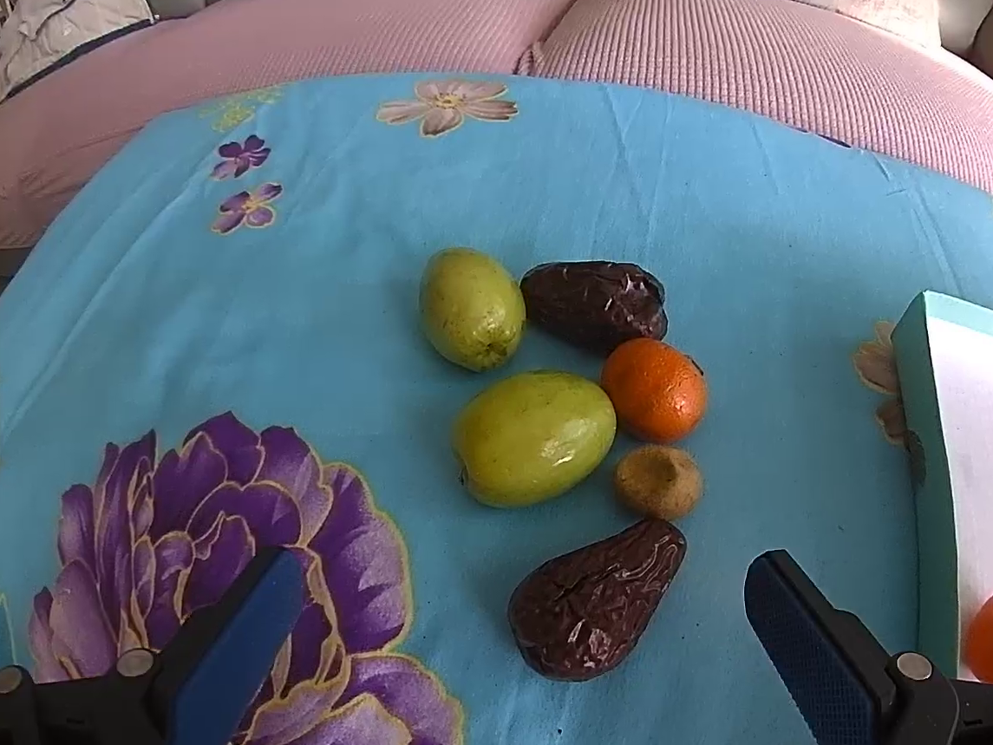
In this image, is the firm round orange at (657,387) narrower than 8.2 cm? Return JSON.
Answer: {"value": true}
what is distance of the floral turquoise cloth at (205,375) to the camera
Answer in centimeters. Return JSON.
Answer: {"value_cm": 19.2}
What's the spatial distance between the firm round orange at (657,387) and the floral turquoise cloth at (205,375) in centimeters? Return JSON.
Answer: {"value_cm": 17.5}
